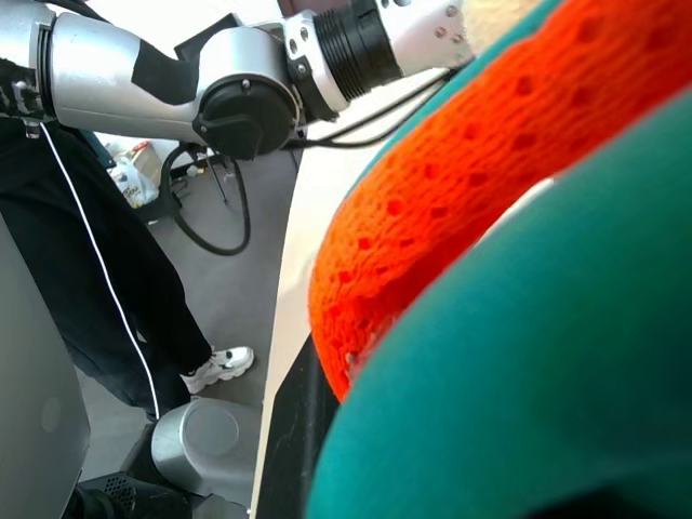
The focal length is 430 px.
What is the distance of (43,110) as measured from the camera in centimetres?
25.1

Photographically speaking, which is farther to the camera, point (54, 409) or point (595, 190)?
point (54, 409)

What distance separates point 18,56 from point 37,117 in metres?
0.033

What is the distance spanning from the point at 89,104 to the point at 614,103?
285 millimetres

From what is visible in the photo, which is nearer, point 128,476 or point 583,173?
point 583,173

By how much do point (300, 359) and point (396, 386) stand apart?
0.031 metres

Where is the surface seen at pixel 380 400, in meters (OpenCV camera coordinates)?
(0.005, 0.018, 0.054)

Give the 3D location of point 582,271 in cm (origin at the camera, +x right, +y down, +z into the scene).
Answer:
(2.7, 0.1, 4.7)

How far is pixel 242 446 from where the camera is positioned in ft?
1.339

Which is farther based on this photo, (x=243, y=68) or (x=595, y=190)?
(x=243, y=68)

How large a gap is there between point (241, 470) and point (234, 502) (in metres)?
0.037

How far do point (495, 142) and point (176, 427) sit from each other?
0.398 meters

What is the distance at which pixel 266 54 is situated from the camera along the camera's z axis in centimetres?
25.5

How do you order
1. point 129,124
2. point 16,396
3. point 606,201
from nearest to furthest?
point 606,201 → point 16,396 → point 129,124

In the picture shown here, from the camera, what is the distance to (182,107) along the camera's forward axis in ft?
0.859

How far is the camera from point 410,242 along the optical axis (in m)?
0.060

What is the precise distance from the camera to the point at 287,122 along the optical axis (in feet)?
0.887

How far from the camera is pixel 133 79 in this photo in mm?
253

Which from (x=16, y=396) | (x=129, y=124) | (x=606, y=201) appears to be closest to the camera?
(x=606, y=201)

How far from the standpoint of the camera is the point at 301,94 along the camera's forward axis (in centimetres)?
27.0

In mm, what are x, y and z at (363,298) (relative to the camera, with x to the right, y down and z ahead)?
(3, 6, 63)

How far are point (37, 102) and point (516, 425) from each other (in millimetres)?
299

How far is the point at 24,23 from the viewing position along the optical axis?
0.236m
